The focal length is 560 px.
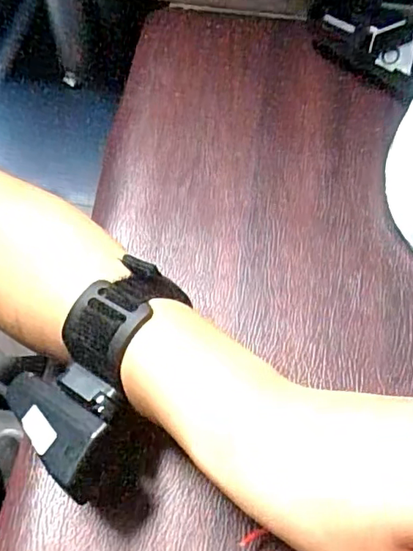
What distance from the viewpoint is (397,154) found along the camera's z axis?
37.3 centimetres

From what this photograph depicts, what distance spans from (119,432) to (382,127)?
0.883 ft

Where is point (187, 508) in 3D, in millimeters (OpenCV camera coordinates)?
(-9, 116, 271)

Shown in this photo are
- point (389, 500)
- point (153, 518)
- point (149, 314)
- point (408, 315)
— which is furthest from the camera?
point (408, 315)

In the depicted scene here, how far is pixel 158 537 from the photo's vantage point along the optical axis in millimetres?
266

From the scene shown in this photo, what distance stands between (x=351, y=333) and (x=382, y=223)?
0.079 metres

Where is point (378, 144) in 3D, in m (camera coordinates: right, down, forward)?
(0.118, -0.089, 0.381)

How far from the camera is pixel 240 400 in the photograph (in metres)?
0.217

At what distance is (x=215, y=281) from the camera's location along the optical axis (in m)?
0.345

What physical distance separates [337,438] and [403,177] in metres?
0.233

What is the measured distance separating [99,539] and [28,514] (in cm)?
3.7

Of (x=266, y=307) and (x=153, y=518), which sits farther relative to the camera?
(x=266, y=307)

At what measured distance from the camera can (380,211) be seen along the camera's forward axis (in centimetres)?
36.0

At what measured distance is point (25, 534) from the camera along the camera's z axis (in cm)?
26.6

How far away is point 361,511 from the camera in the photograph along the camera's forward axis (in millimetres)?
168

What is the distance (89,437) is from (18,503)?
7.6 centimetres

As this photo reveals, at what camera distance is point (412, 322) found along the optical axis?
1.079 ft

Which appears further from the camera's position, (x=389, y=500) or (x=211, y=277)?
(x=211, y=277)

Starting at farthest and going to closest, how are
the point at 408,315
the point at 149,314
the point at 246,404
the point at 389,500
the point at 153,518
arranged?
the point at 408,315
the point at 153,518
the point at 149,314
the point at 246,404
the point at 389,500

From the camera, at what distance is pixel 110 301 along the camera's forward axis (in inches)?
9.87

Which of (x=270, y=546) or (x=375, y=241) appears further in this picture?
(x=375, y=241)

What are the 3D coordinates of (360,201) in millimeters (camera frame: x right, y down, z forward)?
(101, -48, 363)

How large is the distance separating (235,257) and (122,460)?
13.8 centimetres
